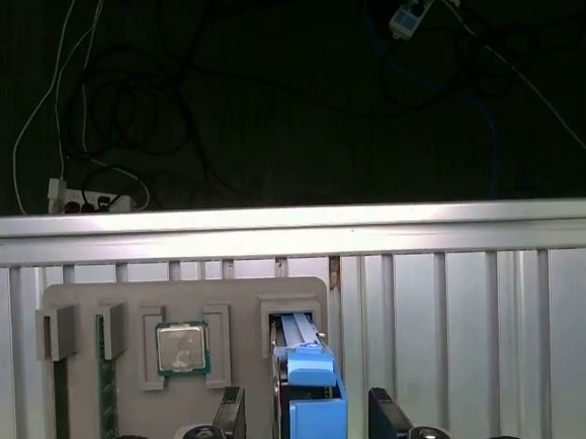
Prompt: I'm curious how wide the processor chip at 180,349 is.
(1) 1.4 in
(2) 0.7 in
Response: 1

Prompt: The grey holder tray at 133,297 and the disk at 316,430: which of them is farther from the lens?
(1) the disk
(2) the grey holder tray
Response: 2

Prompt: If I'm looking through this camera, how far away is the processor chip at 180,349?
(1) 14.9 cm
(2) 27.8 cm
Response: 2

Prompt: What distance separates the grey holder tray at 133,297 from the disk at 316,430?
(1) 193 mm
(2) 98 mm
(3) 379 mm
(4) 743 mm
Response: 1

